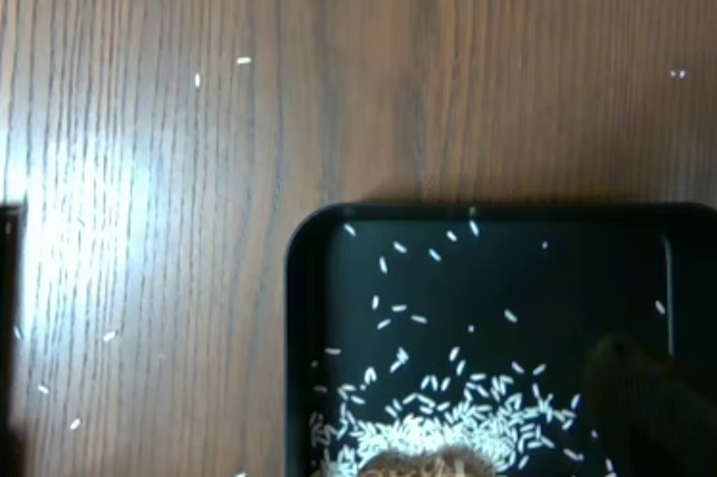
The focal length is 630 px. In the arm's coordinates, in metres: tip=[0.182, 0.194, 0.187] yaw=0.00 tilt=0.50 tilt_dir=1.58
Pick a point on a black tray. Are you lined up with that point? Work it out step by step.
Black tray: pixel (568, 265)
Where the gripper would land: (293, 250)
Error right in the picture ≈ 0.126 m
Error up in the picture ≈ -0.009 m
Picture right, in the arm's axes = (cos(yaw), sin(yaw)) = (cos(0.00), sin(0.00)) = (1.000, 0.000)
Picture up, in the arm's axes = (-sin(yaw), cos(yaw)) = (0.000, 1.000)
Move = error right × picture right + error up × picture up = 0.126 × (1.000, 0.000) + (-0.009) × (0.000, 1.000) = (0.126, -0.009) m
Target = tip + move = (0.182, 0.194) + (0.126, -0.009) = (0.308, 0.185) m
Length of the move = √(0.126² + (-0.009)²) = 0.126 m
Lined up (within 0.02 m)? 0.126 ≥ 0.02, so no
